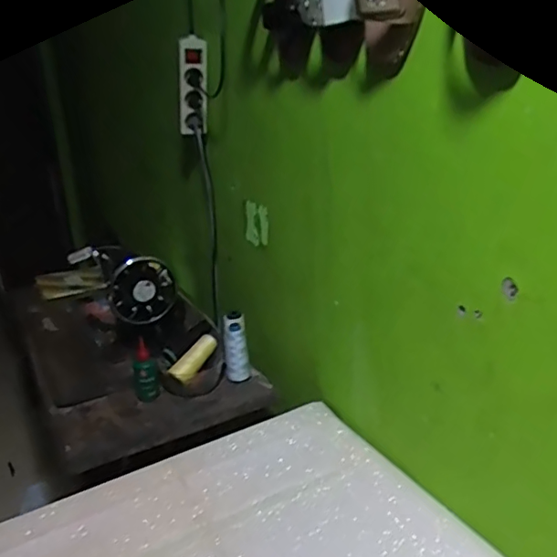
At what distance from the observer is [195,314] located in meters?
1.123

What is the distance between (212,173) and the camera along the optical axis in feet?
3.515

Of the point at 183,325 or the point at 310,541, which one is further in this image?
the point at 183,325

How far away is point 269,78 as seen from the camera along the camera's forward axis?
85.9 cm

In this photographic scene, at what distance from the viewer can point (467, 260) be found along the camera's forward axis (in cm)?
61.1

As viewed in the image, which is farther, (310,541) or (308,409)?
(308,409)

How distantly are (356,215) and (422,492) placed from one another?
0.397m

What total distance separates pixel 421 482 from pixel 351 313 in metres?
0.258

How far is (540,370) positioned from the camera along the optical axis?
56.3 centimetres

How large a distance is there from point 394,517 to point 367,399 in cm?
17.0

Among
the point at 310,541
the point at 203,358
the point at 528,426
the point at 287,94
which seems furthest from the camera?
the point at 203,358

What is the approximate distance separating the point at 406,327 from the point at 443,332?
0.063m

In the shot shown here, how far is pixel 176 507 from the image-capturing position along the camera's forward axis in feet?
2.521

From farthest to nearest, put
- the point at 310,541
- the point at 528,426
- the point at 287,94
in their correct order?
the point at 287,94
the point at 310,541
the point at 528,426

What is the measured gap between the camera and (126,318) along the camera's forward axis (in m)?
1.072

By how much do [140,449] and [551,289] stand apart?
0.673 m

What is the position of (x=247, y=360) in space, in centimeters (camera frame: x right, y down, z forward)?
(-5.7, 15.2, 103.1)

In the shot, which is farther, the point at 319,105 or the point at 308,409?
the point at 308,409

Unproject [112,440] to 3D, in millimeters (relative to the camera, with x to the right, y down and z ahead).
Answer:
(-273, 267, 911)

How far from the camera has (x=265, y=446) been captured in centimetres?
85.6

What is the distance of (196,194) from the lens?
4.239ft

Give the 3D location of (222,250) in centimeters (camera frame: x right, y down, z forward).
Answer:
(-11.7, -5.8, 115.9)

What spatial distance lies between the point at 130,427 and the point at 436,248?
1.978ft
